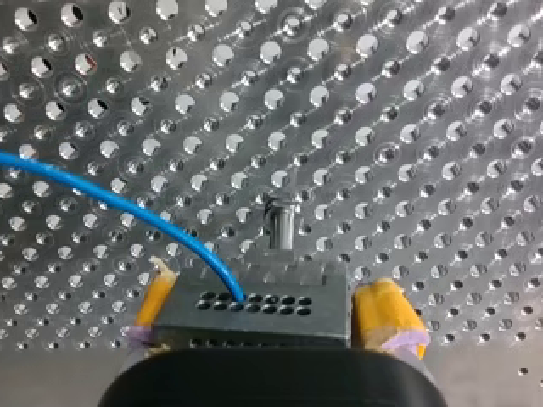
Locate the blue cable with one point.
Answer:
[77, 183]

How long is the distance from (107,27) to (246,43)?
58 millimetres

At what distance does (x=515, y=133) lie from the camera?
228 millimetres

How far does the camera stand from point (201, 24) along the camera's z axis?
0.692ft

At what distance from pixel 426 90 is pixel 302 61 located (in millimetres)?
54

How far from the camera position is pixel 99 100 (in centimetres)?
23.4

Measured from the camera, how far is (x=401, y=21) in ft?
0.68

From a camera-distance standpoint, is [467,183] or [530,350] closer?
[467,183]

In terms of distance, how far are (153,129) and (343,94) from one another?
88mm

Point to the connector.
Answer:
(263,309)

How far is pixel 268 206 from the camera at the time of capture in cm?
25.2

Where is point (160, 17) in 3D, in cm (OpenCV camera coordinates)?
(-4.5, -7.5, 21.0)

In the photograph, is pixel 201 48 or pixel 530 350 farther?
pixel 530 350

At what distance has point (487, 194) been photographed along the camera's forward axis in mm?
244

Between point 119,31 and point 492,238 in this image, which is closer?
point 119,31

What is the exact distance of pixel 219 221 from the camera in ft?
0.85

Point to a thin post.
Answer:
[280,223]

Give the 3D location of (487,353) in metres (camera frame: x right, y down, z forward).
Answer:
(0.127, 0.088, 0.299)

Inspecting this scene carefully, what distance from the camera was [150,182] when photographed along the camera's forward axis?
0.25m

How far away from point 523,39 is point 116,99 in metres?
0.17
